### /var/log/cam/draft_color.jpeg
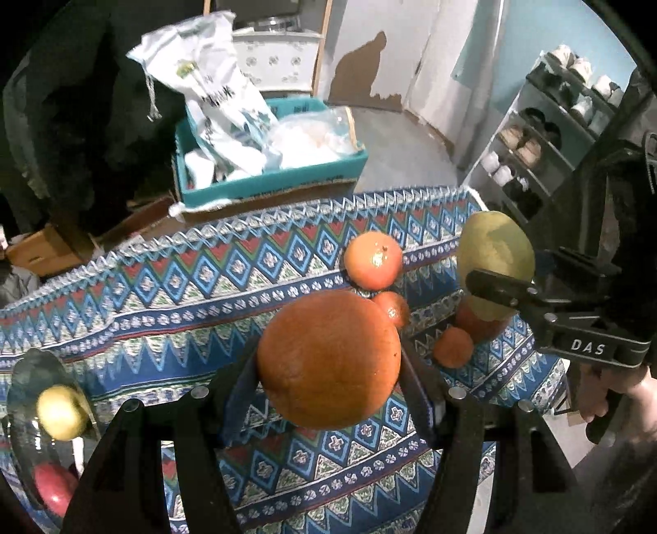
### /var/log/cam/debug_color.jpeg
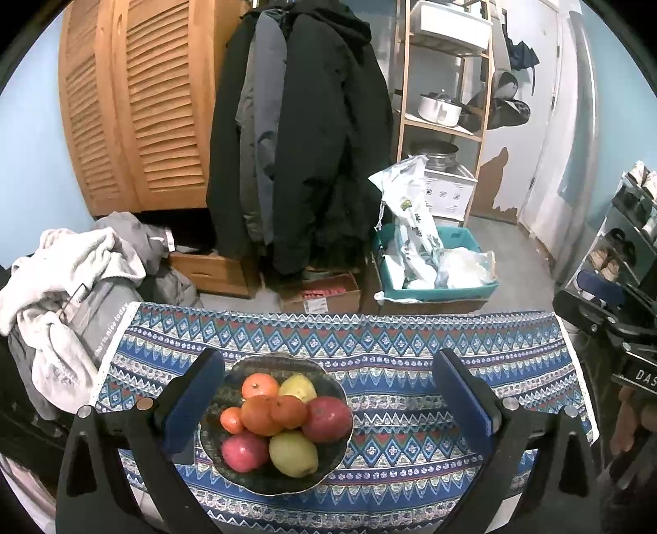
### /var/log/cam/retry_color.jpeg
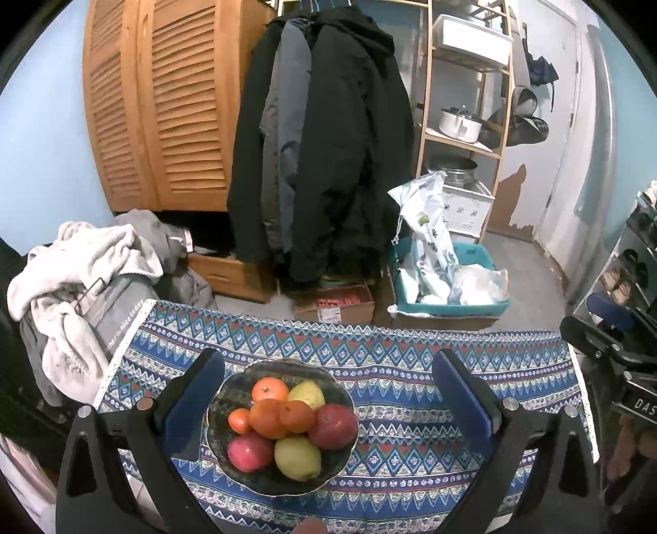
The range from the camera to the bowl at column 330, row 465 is 29.9 cm.
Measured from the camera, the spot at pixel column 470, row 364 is 44.8 cm away.
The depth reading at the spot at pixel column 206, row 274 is 95.4 cm.
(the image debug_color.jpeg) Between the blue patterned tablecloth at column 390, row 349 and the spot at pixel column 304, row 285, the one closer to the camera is the blue patterned tablecloth at column 390, row 349.
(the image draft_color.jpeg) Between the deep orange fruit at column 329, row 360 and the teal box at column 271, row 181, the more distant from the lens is the teal box.
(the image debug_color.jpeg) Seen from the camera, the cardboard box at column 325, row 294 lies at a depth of 89.1 cm.
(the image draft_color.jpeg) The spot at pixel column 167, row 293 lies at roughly 22.8 cm from the camera.
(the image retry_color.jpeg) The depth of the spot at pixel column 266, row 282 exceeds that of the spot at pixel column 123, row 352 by 56.5 cm.
